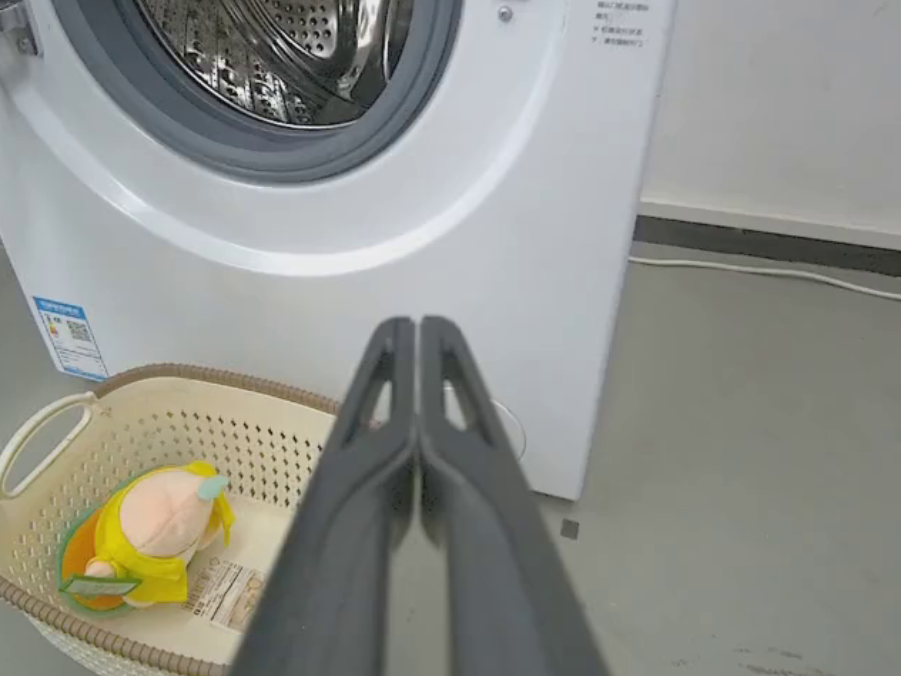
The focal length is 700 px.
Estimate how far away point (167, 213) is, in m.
0.637
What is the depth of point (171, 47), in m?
0.642
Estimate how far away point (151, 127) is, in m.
0.595
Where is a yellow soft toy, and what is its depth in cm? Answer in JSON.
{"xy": [166, 515], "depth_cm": 52.7}
